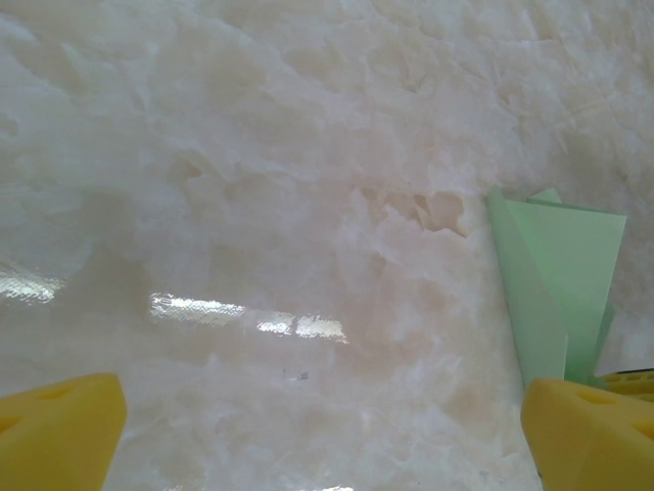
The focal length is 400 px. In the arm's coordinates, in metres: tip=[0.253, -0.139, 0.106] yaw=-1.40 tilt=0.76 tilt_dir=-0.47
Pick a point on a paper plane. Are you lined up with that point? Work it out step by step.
Paper plane: pixel (557, 287)
Where the gripper would land if lowered vertically: (215, 351)
Gap right in the picture ≈ 0.197 m
Gap up in the picture ≈ 0.032 m
Picture right, in the arm's axes = (cos(yaw), sin(yaw)) = (cos(-1.40), sin(-1.40)) = (0.170, -0.985)
Picture up, in the arm's axes = (-sin(yaw), cos(yaw)) = (0.985, 0.170)
Move = gap right * picture right + gap up * picture up = 0.197 * (0.170, -0.985) + 0.032 * (0.985, 0.170) = (0.065, -0.189) m
New position = tip + move = (0.253, -0.139) + (0.065, -0.189) = (0.318, -0.328) m
Length of the move = sqrt(0.065^2 + (-0.189)^2) = 0.200 m
Lined up (within 0.02 m)? 0.200 >= 0.02, so no
